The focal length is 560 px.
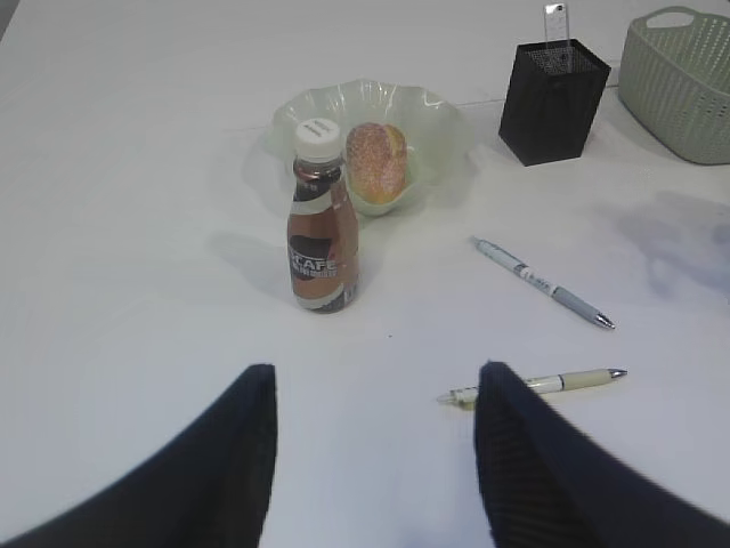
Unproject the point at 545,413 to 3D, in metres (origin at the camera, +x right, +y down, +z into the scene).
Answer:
(0.030, 0.027, 0.095)

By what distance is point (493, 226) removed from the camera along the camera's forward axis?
561mm

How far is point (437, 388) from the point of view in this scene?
428 millimetres

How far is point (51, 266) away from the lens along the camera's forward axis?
516 mm

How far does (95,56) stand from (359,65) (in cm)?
37.9

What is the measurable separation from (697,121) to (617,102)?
0.472 feet

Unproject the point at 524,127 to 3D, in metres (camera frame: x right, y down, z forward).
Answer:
(0.175, -0.142, 0.624)

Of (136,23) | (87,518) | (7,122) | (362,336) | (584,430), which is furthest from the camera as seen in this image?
(136,23)

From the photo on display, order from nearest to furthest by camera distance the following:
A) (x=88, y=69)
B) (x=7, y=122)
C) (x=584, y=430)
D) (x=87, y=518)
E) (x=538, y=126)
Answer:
1. (x=87, y=518)
2. (x=584, y=430)
3. (x=538, y=126)
4. (x=7, y=122)
5. (x=88, y=69)

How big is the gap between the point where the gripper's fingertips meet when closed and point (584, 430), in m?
0.34

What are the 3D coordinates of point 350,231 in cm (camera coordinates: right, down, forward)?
(-1.2, -1.9, 43.1)

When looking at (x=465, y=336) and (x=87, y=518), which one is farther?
(x=465, y=336)

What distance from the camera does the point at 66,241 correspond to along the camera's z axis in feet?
1.77

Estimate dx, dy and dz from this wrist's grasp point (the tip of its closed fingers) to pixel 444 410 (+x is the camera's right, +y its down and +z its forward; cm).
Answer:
(5.5, 8.3, 29.5)

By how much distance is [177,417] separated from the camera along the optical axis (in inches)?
16.16

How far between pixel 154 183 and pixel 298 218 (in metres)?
0.26

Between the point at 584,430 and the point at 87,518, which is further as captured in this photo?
the point at 584,430

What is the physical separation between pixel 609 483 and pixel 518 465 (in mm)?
18

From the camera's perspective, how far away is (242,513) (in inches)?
3.70

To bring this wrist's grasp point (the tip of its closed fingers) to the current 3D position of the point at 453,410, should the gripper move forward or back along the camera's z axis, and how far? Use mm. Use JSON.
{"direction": "forward", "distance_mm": 295}

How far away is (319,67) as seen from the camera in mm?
800

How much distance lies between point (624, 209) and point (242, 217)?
39.2 centimetres

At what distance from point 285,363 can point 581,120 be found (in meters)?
0.41

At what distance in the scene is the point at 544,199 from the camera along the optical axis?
593 millimetres

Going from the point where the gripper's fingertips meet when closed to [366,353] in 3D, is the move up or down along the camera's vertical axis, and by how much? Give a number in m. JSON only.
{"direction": "down", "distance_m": 0.047}

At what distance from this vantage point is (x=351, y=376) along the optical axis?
0.44 meters
